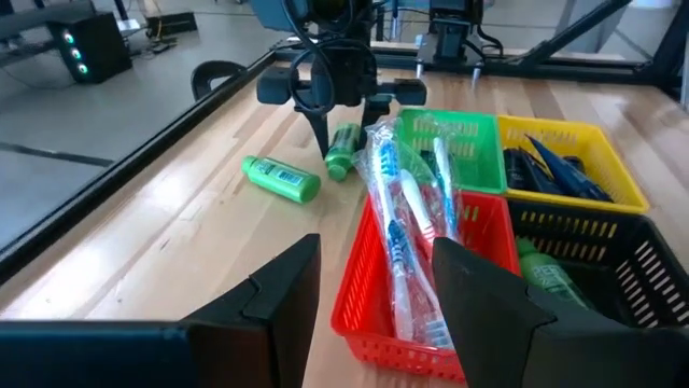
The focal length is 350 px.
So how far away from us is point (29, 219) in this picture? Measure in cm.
Somewhere near 167.8 centimeters.
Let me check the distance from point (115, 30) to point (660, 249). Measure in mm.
Around 4080 millimeters.
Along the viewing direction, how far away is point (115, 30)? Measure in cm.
Around 318.4 centimeters.
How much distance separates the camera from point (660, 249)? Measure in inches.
It's about 9.9 inches away.
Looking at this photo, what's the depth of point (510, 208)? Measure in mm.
I'd say 299 millimeters.
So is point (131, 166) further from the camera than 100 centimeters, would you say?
no
